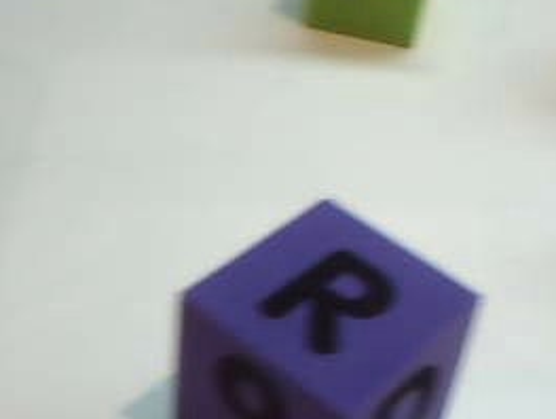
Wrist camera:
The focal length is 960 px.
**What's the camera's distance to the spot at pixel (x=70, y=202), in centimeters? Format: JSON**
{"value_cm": 31.6}

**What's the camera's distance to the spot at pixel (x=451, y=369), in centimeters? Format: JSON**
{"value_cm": 23.2}

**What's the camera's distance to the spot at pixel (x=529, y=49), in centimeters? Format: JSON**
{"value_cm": 41.5}

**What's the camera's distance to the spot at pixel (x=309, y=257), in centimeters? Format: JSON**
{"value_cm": 22.8}

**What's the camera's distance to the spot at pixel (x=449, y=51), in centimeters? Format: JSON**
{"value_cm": 40.8}

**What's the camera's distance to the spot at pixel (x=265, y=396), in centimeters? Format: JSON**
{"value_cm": 21.0}

